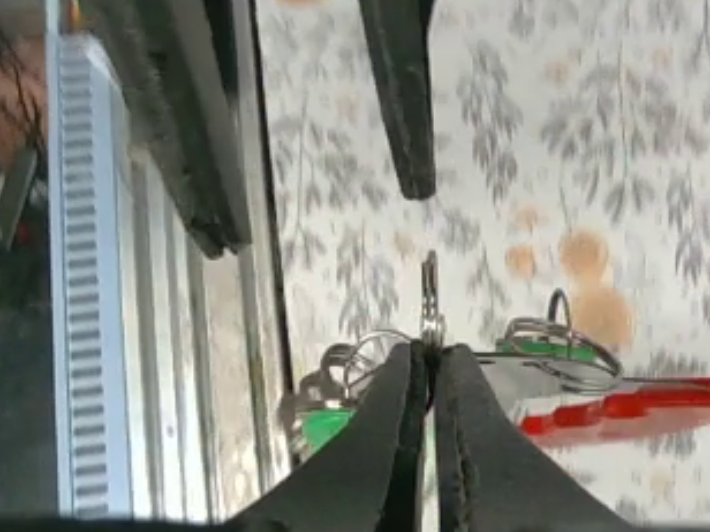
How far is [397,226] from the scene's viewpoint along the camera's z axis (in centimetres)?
54.2

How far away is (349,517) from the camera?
7.9 cm

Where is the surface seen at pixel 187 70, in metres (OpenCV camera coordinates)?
(-0.023, -0.027, 0.126)

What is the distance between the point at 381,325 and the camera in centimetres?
52.9

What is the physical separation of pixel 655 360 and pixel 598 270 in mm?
62

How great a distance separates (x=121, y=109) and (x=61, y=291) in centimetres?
11.8

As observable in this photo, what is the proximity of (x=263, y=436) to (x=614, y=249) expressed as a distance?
231 mm

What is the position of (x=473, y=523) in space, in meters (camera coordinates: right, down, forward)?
(0.010, 0.022, 0.076)

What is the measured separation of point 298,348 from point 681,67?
29.7 centimetres

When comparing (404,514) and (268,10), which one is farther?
(268,10)

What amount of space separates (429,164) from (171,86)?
0.123ft

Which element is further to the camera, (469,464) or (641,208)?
(641,208)

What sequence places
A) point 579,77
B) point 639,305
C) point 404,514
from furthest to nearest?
point 579,77 > point 639,305 > point 404,514

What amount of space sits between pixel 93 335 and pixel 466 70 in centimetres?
27.6

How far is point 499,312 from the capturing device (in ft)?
1.723

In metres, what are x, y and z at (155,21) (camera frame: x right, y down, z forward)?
(-0.026, -0.033, 0.122)

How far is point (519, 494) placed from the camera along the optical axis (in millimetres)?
83

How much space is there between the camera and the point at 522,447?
0.096 metres

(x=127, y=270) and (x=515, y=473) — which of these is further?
(x=127, y=270)

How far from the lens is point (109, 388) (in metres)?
0.530

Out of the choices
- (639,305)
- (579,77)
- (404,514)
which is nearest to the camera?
(404,514)

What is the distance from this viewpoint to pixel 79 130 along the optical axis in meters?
0.571

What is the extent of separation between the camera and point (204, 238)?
134 mm
